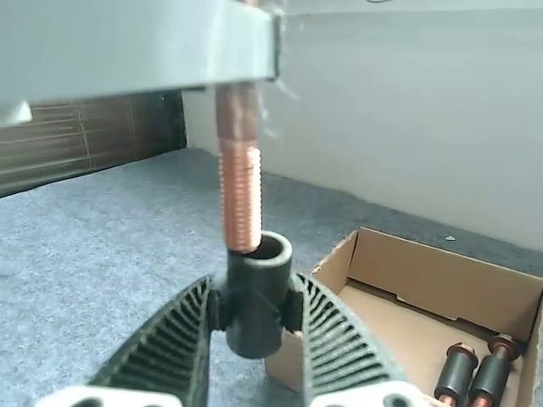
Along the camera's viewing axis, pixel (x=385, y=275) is 34.2 cm out.
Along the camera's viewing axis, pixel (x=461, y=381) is 24.4 cm out.
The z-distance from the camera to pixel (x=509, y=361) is 26.6 cm.
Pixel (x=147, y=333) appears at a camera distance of 9.0 cm.
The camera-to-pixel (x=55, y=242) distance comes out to 44.8 cm.
